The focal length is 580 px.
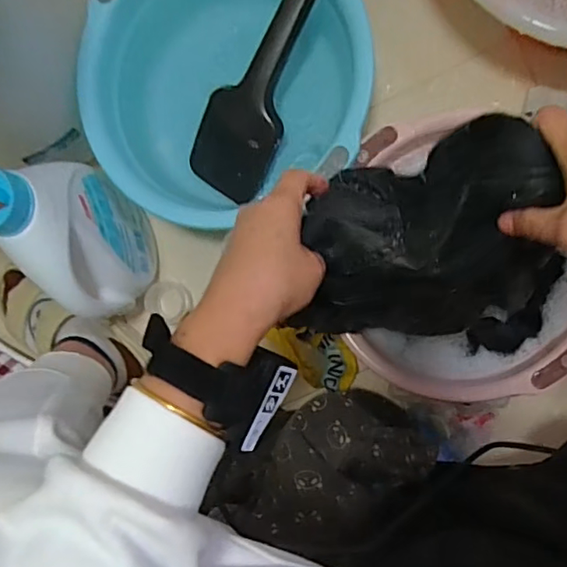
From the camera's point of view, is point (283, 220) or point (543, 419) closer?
point (283, 220)

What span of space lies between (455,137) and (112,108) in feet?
1.42

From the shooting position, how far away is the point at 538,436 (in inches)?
25.44

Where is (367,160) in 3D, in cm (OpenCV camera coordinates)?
(8.8, -12.4, 61.4)

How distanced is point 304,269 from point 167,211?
36.5 centimetres

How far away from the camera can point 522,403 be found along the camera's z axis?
2.159 feet

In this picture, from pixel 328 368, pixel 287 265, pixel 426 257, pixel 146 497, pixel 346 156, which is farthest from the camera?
pixel 328 368

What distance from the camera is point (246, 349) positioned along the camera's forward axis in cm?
32.1

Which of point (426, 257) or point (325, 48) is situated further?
point (325, 48)

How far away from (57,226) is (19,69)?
18.5cm

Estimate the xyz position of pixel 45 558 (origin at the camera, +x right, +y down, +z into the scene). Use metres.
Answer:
(-0.113, 0.131, 0.263)

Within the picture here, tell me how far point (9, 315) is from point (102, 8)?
1.224ft

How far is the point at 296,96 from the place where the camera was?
711 mm

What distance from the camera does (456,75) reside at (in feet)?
2.29

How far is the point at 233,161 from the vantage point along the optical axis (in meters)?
0.68

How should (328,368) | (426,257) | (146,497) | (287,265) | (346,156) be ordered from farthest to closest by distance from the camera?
(328,368) > (346,156) > (426,257) > (287,265) > (146,497)

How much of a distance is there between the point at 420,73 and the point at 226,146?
246 millimetres

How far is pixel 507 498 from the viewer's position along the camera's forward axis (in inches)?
19.75

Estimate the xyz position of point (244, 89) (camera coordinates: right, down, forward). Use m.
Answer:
(-0.042, -0.208, 0.666)

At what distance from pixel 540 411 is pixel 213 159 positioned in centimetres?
48.1

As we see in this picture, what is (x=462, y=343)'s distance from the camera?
61.4 cm

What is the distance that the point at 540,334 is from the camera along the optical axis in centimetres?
59.5

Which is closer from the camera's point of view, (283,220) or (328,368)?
(283,220)
